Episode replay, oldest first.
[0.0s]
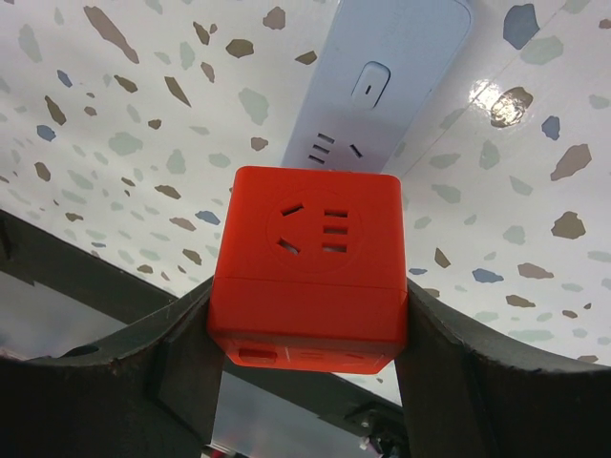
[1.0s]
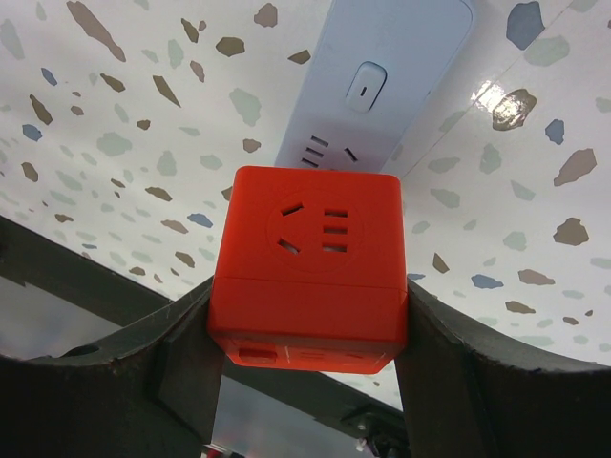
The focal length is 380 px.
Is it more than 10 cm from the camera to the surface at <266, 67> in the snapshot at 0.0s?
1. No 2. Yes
2
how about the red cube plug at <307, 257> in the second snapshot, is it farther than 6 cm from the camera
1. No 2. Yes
2
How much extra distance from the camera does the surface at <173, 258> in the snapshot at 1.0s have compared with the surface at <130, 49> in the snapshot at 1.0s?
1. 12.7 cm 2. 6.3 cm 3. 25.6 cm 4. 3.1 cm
1
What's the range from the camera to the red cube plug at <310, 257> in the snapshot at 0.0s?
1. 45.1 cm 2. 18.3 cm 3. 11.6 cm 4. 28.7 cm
3
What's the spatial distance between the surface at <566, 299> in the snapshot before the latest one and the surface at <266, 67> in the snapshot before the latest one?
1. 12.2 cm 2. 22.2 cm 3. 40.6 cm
2
